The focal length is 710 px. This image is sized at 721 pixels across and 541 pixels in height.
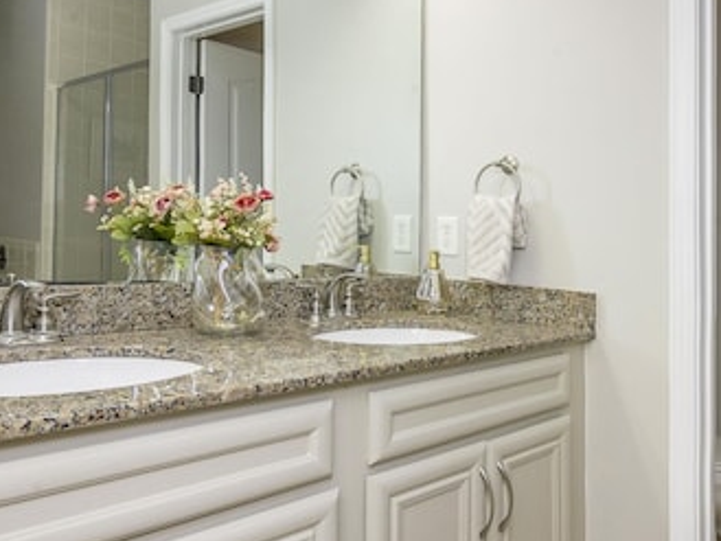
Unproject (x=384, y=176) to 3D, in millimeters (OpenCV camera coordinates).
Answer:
(79, -282, 2123)

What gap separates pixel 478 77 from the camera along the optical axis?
6.45ft

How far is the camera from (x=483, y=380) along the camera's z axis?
4.77ft

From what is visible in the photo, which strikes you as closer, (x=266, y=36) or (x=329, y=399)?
(x=329, y=399)

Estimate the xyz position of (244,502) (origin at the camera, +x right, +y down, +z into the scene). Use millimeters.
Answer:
(-166, 348, 1125)

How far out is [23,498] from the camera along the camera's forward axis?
0.93 metres

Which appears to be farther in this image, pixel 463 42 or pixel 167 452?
pixel 463 42

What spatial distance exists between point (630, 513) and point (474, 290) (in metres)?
0.71

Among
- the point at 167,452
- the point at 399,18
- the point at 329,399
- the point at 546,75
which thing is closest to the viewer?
the point at 167,452

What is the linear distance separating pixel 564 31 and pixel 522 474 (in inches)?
43.0

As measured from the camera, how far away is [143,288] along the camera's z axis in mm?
1649

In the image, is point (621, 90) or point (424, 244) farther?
point (424, 244)

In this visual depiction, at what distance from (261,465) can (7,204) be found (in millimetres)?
801

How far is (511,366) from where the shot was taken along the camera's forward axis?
5.00 feet

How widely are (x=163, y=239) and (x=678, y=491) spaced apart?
4.22ft

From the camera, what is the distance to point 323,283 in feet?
6.45

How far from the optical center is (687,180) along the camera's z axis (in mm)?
1482

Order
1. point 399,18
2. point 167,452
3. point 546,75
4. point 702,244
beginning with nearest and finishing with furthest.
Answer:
point 167,452, point 702,244, point 546,75, point 399,18

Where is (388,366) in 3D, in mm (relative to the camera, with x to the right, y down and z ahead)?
(55, 167, 1250)

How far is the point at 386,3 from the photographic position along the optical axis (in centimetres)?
209

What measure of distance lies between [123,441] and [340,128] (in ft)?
4.13

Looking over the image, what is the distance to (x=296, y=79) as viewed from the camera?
6.62 ft

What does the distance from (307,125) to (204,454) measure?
1154mm
